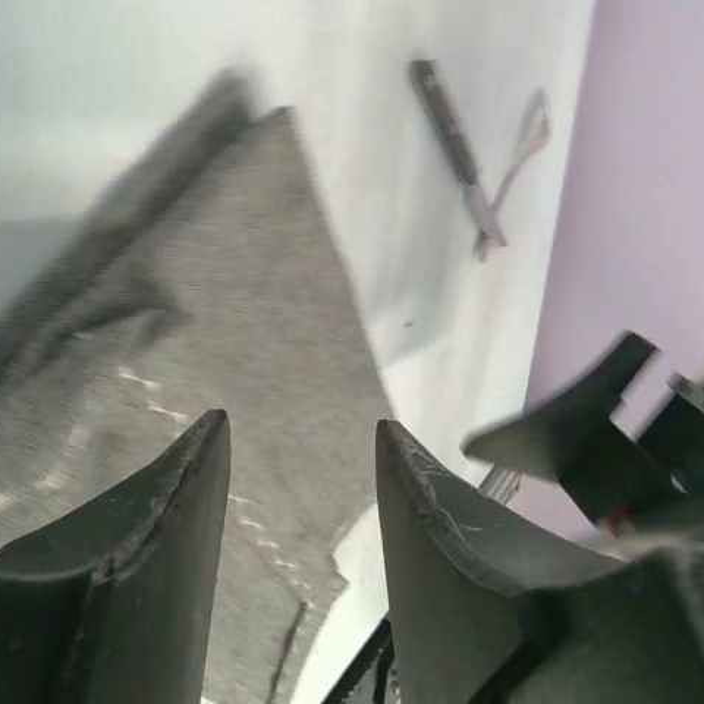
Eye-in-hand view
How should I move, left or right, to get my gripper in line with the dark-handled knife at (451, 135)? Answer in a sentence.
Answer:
From the hand's current position, the dark-handled knife at (451, 135) is to the right.
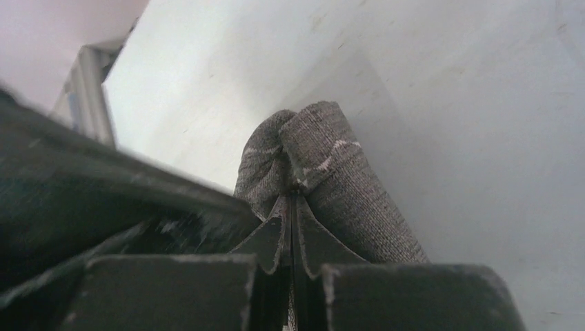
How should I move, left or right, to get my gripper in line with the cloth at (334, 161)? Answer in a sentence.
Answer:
From the hand's current position, the cloth at (334, 161) is to the right.
